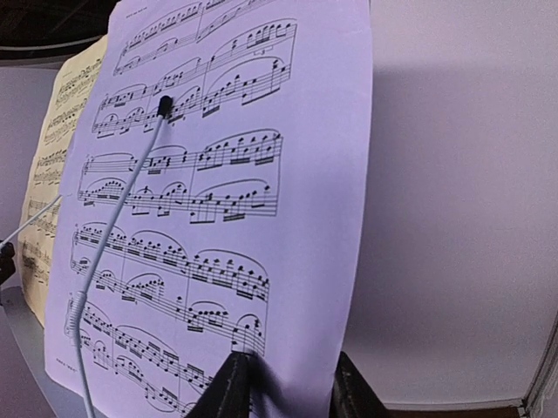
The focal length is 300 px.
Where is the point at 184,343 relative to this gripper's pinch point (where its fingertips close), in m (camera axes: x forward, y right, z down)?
(0.013, -0.041, 0.000)

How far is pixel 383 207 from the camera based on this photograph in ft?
1.637

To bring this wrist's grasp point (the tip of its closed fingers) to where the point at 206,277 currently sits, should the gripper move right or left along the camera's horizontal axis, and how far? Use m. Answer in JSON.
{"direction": "left", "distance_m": 0.030}

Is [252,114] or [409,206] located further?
[409,206]

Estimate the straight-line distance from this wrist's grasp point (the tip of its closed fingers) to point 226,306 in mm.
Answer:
30

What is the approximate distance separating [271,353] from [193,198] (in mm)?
64

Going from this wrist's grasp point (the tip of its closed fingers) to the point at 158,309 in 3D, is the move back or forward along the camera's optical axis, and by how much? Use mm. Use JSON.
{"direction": "forward", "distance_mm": 23}

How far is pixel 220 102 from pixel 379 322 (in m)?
0.552

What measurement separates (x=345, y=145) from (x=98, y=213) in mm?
137

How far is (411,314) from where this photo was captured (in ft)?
1.689

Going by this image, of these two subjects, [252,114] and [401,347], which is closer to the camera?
[252,114]

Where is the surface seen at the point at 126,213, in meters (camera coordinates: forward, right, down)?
(0.133, -0.078, 0.003)

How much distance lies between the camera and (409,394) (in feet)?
1.788

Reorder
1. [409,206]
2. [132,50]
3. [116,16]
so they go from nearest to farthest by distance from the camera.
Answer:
[132,50] < [116,16] < [409,206]

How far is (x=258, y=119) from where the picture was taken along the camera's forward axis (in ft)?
0.345

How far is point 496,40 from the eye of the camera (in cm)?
35.4

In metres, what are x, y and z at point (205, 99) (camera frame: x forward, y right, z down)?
(0.120, -0.034, -0.047)

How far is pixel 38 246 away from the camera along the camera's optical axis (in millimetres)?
188

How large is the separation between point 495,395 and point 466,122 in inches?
24.46

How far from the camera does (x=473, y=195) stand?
17.14 inches

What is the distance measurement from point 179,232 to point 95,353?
10.3 centimetres

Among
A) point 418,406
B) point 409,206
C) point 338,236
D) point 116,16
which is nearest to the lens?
point 338,236

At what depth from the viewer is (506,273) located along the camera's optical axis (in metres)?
0.434

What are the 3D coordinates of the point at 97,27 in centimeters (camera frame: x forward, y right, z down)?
(223.5, -191.8, -185.1)

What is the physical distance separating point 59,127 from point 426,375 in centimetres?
74.8

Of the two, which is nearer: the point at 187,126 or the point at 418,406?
the point at 187,126

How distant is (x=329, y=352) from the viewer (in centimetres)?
8.2
